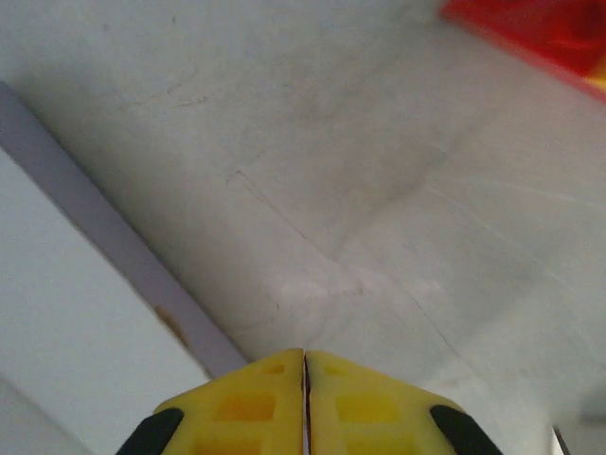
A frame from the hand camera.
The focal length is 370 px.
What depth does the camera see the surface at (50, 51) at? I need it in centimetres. 11.1 centimetres
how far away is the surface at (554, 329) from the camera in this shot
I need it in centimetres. 12.4 centimetres
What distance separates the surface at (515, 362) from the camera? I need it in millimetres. 132 millimetres
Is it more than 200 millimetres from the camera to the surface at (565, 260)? no
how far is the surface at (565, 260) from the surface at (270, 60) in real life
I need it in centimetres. 10.6 centimetres
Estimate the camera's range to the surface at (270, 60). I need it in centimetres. 10.2 centimetres
